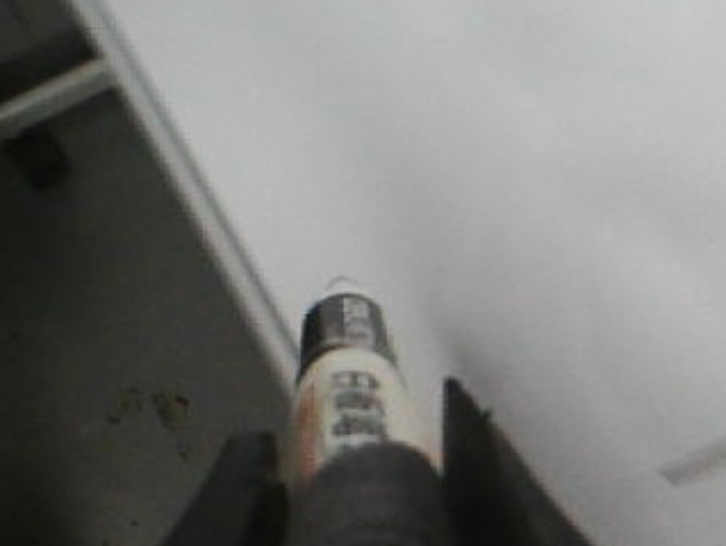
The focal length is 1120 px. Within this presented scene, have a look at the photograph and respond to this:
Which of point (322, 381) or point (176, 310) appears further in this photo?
point (176, 310)

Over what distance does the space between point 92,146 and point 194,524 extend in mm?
1192

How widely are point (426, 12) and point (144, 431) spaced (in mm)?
879

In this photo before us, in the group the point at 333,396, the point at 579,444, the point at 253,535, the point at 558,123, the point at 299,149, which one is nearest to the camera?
the point at 253,535

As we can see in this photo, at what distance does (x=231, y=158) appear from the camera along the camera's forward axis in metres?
0.389

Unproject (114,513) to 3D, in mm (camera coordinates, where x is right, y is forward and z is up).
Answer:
(-236, 1081, -227)

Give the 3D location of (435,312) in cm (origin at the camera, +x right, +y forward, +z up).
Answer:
(2.1, 32.1, -1.1)

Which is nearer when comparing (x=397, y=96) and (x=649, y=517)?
(x=649, y=517)

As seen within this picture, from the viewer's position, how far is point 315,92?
34.3cm

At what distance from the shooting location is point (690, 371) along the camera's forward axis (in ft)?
0.838

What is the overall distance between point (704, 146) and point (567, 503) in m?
0.106

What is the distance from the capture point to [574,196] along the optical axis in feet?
0.886

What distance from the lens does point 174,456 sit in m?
1.101

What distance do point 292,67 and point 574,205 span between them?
118 millimetres

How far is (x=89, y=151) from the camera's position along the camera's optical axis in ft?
4.047

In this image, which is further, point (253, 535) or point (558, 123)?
point (558, 123)

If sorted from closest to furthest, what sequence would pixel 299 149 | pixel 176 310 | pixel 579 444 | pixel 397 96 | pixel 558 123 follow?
pixel 558 123
pixel 579 444
pixel 397 96
pixel 299 149
pixel 176 310

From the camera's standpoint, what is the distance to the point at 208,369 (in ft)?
3.721

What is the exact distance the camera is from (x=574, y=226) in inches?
10.72

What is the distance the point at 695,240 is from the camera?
0.246m

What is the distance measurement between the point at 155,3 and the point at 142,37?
0.018 m

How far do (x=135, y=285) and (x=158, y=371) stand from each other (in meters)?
0.100

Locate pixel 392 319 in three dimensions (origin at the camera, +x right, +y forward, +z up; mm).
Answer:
(9, 338, -14)
